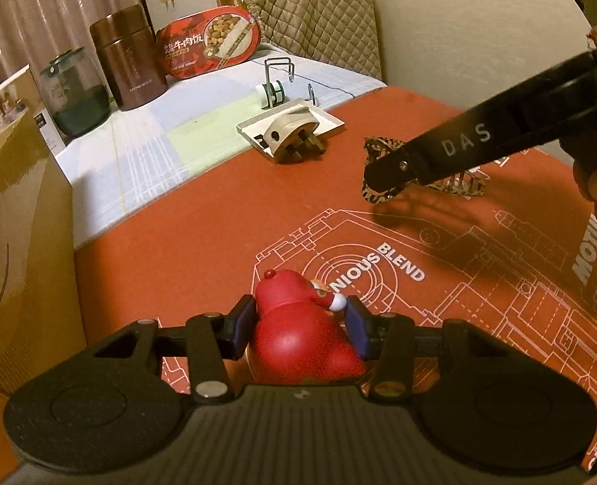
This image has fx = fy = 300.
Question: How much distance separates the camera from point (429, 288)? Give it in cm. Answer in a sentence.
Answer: Point (429, 288) sits 17.5 centimetres from the camera.

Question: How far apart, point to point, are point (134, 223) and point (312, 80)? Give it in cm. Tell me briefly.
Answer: Straight-line distance, point (134, 223) to point (312, 80): 32.3 centimetres.

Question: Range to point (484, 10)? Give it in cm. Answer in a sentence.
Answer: The depth at point (484, 10) is 48.9 centimetres.

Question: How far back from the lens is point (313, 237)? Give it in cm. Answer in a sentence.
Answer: The z-distance from the camera to point (313, 237) is 21.7 centimetres.

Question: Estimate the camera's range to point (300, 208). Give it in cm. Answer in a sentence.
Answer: Looking through the camera, point (300, 208) is about 23.8 centimetres away.

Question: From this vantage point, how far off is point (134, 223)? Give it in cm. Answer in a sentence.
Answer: The camera is separated from point (134, 223) by 25.8 centimetres.

